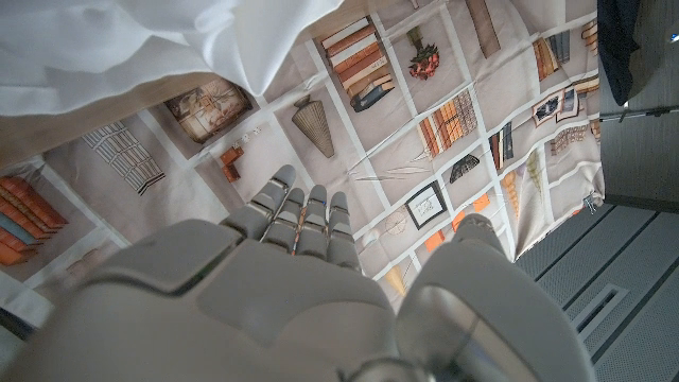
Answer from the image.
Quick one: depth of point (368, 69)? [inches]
21.7
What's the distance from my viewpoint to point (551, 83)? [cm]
72.4
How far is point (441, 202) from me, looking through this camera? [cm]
68.8
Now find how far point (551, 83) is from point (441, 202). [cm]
48.8
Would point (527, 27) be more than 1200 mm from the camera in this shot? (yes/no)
No.
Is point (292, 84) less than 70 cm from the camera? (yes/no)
Yes.
